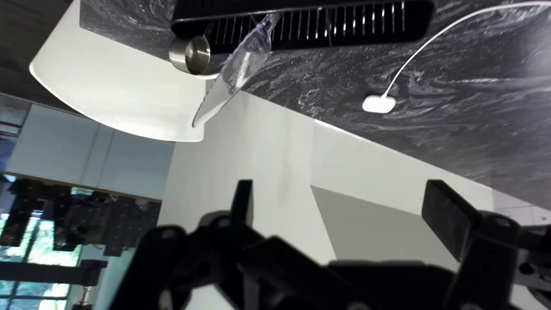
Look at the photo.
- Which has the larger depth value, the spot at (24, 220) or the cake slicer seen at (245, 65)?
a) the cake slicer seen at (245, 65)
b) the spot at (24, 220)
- b
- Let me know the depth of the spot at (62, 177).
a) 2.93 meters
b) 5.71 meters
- a
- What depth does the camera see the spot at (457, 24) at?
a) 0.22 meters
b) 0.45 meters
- b
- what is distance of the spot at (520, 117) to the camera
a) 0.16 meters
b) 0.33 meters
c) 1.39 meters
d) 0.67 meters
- d
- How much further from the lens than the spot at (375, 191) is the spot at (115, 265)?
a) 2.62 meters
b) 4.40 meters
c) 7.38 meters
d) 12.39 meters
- a
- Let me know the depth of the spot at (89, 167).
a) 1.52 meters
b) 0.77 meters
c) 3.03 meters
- c
